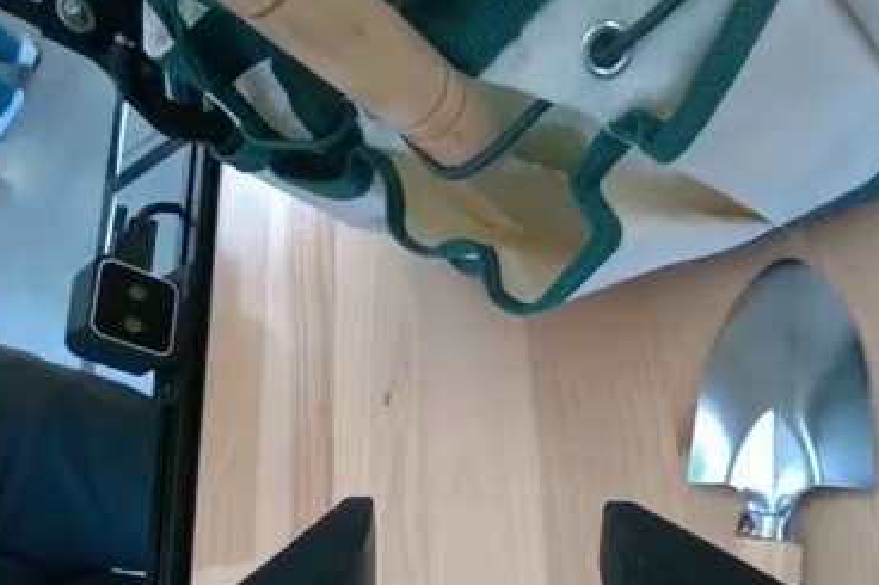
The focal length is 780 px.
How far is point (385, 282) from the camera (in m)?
0.326
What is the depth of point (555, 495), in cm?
25.1
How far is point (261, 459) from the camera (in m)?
0.347
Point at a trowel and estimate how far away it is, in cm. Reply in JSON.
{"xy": [782, 409], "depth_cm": 21.1}
